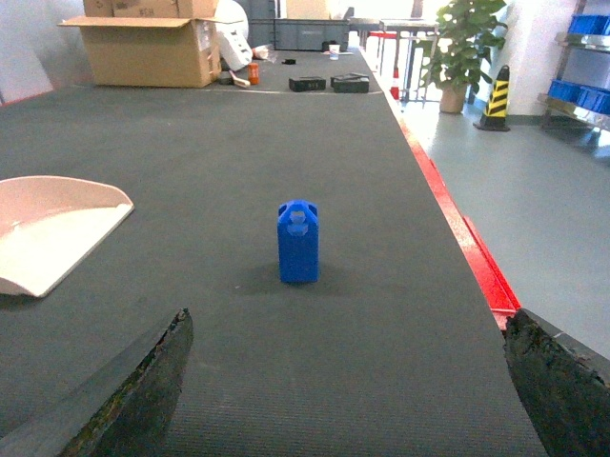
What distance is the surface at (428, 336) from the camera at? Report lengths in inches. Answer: 15.0 inches
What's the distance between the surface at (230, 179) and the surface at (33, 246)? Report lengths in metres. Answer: 0.335 metres
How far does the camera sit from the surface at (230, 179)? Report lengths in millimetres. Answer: 732 millimetres
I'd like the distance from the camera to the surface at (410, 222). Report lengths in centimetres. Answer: 59.0 centimetres
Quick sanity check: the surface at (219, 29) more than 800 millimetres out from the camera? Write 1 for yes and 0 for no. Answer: 1
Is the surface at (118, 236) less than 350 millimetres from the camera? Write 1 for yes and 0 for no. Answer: 0
